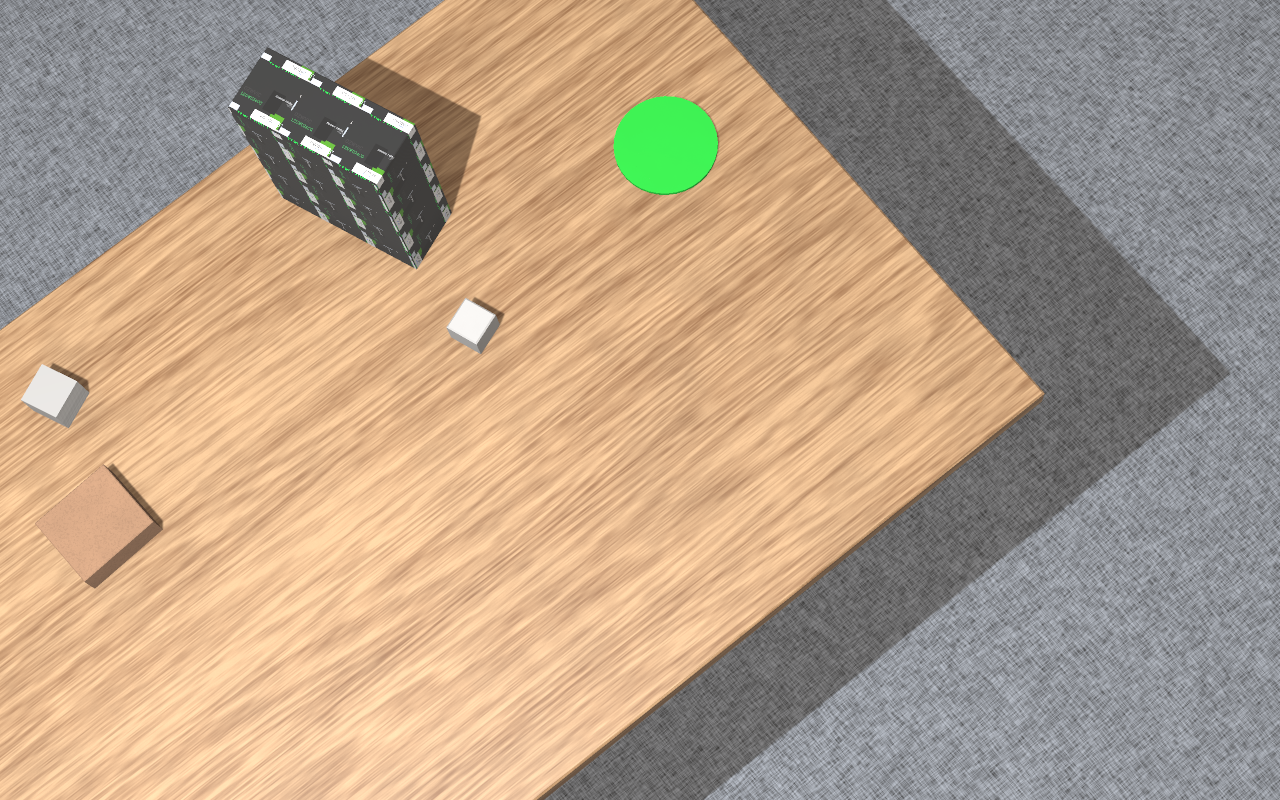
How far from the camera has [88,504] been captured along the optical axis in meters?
2.02

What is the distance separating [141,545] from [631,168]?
55.9 centimetres

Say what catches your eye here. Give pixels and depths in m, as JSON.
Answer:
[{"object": "block", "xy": [55, 396], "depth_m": 2.047}, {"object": "box", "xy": [342, 157], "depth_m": 1.901}]

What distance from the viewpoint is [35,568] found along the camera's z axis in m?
2.04

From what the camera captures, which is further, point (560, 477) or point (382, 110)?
point (560, 477)

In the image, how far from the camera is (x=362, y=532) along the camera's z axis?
2.03 m

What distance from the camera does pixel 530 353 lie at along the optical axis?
6.784 ft

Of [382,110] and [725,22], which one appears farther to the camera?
[725,22]

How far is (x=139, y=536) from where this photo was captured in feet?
6.62

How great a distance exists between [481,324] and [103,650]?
44.1 centimetres

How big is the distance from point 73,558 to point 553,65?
630mm

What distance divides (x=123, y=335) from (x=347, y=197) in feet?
0.90

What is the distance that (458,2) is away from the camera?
85.35 inches

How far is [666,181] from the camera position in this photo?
2100 millimetres

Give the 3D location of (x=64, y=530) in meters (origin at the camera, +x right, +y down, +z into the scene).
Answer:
(-0.508, 0.115, 2.017)

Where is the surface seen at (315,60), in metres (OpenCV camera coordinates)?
(-0.451, -0.472, 3.181)

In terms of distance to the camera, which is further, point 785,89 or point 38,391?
point 785,89

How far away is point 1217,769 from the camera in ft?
9.30
